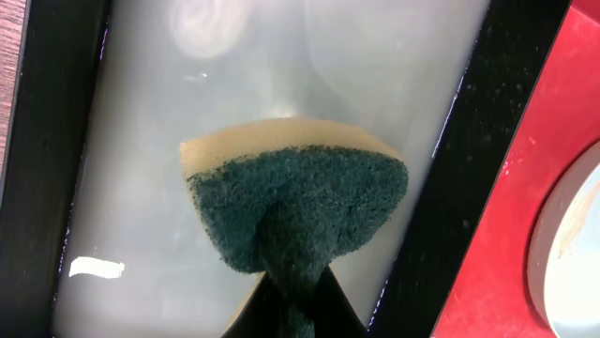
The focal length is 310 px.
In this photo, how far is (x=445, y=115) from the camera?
0.554 ft

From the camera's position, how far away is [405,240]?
0.18m

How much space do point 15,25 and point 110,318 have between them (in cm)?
13.5

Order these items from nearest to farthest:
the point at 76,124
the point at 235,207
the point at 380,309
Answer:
the point at 235,207 < the point at 76,124 < the point at 380,309

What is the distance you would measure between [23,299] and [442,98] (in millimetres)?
213

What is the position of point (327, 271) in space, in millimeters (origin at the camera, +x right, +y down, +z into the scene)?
(7, 28, 84)

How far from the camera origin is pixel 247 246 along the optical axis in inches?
3.10

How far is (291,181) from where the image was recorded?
0.08 meters

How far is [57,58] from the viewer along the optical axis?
99 millimetres

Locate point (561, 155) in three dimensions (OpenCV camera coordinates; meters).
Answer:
(0.175, -0.010, 0.203)

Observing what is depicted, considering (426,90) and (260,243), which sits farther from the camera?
(426,90)

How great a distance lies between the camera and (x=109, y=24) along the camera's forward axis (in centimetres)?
12.2

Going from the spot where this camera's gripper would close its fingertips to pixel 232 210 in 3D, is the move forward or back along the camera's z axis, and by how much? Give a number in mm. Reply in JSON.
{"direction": "back", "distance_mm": 21}

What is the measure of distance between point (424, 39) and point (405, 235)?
0.354ft

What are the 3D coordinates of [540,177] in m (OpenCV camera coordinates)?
(0.162, 0.005, 0.203)

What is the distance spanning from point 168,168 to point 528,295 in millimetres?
267

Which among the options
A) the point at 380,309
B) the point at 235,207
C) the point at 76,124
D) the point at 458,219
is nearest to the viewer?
the point at 235,207

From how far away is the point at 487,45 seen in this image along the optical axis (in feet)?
0.52

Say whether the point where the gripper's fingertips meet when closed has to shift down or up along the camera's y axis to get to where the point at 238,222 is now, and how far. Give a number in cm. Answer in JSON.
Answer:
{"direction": "up", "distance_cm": 2.0}

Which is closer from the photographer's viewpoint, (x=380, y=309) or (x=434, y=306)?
(x=434, y=306)

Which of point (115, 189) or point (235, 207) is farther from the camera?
point (115, 189)

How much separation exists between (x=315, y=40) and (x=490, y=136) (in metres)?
0.10

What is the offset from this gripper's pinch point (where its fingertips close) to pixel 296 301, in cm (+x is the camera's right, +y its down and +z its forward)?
(0.0, -0.1, -2.0)

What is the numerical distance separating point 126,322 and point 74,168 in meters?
0.08

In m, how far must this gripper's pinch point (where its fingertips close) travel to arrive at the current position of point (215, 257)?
0.08

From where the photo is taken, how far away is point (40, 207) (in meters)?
0.11

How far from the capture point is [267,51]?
5.52 inches
